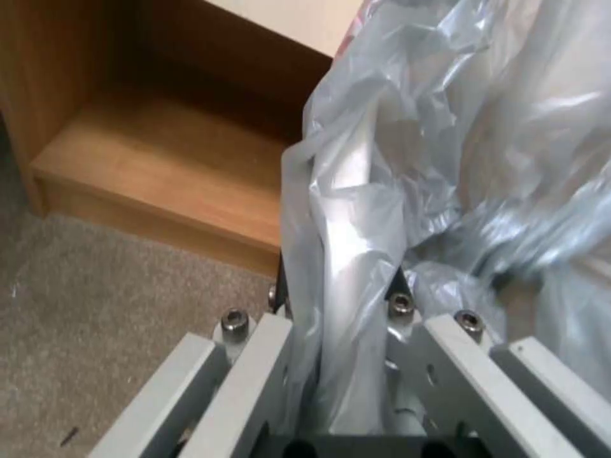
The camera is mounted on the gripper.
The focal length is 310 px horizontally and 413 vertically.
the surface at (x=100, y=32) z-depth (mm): 451
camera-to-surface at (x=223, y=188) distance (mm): 447
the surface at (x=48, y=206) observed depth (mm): 408
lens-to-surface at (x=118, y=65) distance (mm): 513
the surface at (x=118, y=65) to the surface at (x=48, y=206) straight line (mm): 213
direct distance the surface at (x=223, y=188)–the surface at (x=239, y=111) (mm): 161
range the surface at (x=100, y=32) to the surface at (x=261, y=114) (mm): 260
